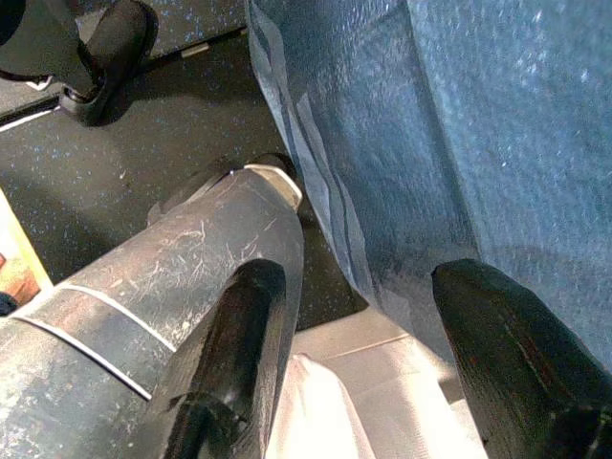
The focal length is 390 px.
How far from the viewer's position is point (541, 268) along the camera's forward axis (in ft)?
0.37

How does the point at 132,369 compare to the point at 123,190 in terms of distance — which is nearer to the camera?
the point at 132,369

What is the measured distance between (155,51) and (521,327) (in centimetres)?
60.1

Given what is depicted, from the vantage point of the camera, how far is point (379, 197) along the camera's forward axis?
0.19m

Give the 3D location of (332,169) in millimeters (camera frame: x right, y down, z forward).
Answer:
(17, -35, 242)

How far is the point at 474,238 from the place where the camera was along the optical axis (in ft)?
0.43

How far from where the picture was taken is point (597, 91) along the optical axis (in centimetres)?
8.2

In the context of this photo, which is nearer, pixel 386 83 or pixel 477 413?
pixel 477 413

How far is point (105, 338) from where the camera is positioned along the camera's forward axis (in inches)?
3.49

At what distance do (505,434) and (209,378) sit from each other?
0.173 feet

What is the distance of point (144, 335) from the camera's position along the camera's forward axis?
0.09m

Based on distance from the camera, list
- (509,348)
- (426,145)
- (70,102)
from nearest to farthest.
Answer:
(509,348) < (426,145) < (70,102)

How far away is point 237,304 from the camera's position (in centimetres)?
7.6

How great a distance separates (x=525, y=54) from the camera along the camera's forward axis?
0.305ft

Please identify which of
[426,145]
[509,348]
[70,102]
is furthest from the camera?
[70,102]

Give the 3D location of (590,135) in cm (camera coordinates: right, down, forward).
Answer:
(6.4, -2.0, 8.6)

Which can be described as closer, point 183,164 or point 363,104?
point 363,104

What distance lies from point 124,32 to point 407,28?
52.0 centimetres

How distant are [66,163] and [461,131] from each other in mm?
624

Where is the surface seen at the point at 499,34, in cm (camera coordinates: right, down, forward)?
(4.9, -4.8, 9.6)

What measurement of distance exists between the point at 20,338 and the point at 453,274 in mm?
98

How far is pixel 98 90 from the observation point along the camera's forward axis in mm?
527
